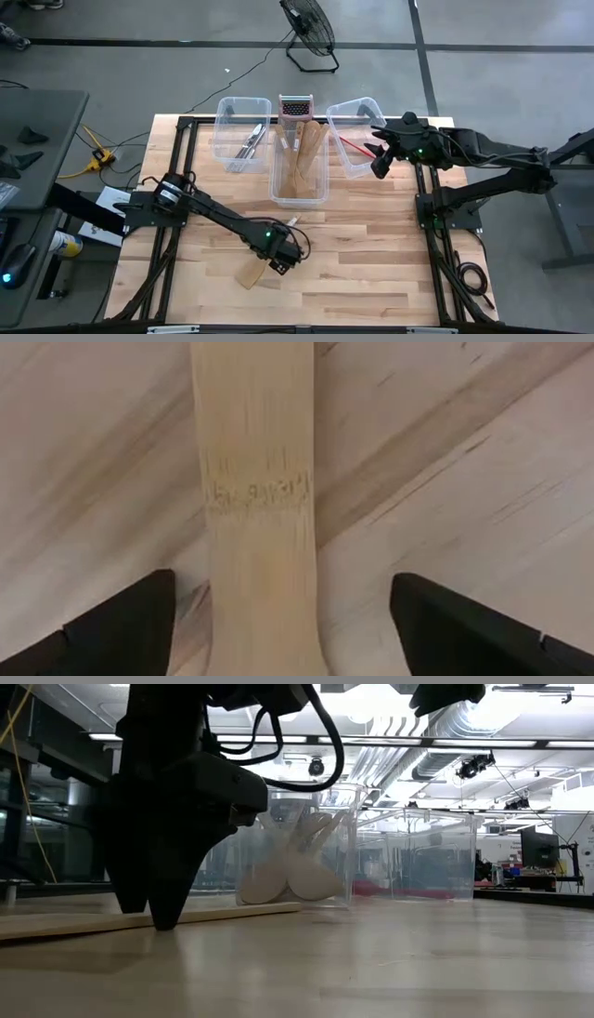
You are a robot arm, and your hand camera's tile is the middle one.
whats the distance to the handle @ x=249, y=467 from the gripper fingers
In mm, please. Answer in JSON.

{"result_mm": 36}

